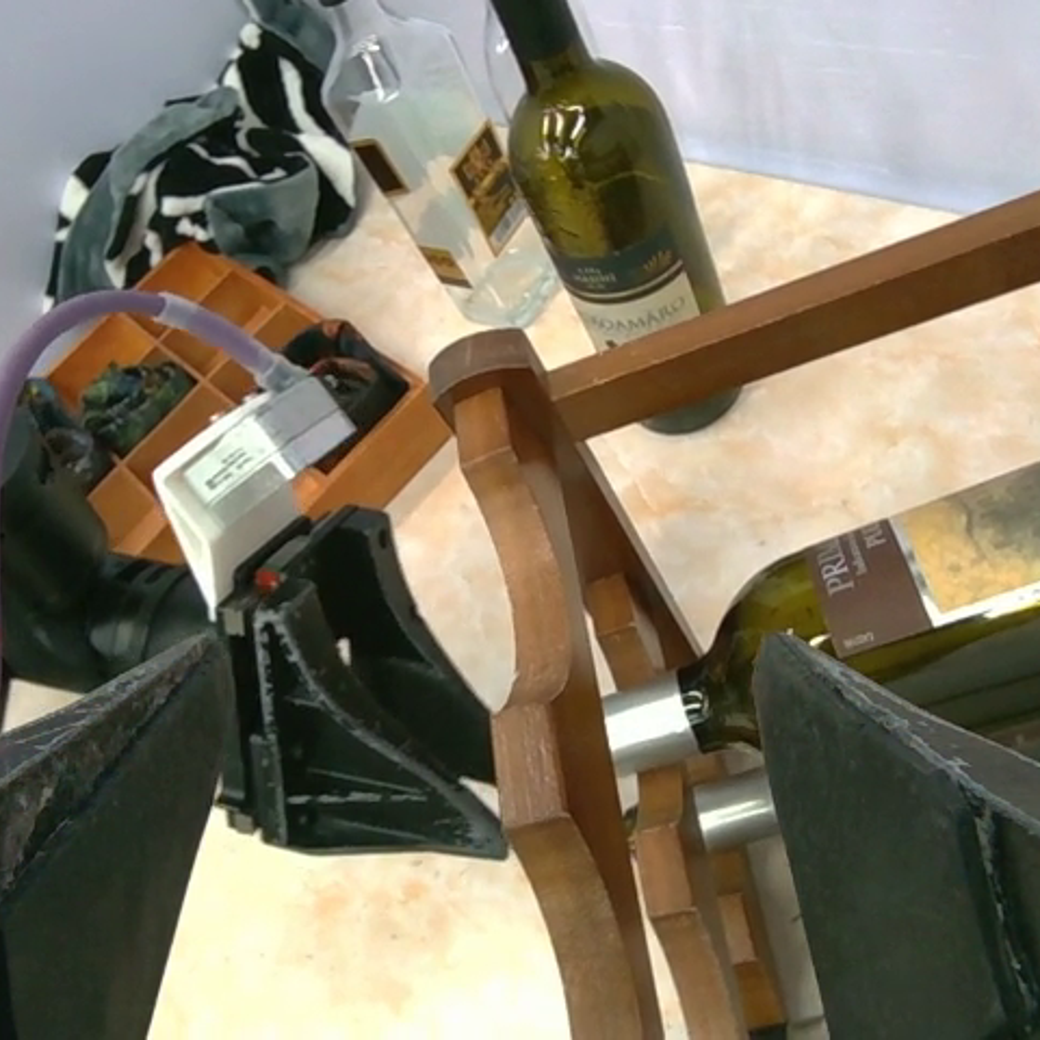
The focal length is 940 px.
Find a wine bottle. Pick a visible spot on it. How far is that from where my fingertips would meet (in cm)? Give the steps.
Where the fingertips would meet: pixel (493, 656), depth ≈ 14.9 cm
Wine bottle: pixel (596, 161), depth ≈ 40.9 cm
Forward = object depth − fingertip depth = 40.9 − 14.9 = 26.0 cm
Right of the fingertips ≈ 3.8 cm
Down from the fingertips ≈ -18.0 cm
Straight-line distance = √(forward² + right² + down²) = √(26.0² + 3.8² + (-18.0)²) = 31.9 cm
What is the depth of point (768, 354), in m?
0.260
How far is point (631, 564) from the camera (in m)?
0.332
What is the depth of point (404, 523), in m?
0.597
